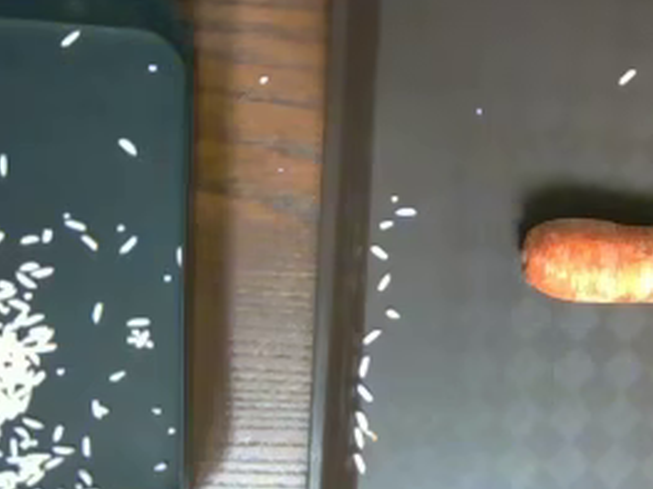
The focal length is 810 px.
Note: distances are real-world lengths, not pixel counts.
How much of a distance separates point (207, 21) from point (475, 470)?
0.567 ft

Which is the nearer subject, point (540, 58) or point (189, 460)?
point (540, 58)

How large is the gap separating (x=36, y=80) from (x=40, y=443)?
114 mm

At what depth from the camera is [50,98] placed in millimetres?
275

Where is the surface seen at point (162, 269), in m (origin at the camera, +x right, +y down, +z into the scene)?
(-0.050, 0.008, 0.277)

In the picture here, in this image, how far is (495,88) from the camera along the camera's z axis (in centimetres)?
26.5

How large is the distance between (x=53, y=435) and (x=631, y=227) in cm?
19.9

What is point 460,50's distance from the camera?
265 millimetres

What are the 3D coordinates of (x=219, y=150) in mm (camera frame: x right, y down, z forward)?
(-32, -30, 275)

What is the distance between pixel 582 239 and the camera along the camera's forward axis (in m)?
0.250

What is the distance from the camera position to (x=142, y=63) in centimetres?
27.2

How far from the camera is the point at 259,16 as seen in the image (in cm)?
27.0

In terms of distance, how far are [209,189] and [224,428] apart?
7.9 centimetres

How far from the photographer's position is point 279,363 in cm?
27.9

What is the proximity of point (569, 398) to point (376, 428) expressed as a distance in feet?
0.221

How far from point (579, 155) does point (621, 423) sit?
96 millimetres

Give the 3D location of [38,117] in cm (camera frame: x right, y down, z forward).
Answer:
(-8.6, -3.9, 27.5)

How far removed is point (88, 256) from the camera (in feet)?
0.911

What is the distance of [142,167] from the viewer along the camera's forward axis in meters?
0.274
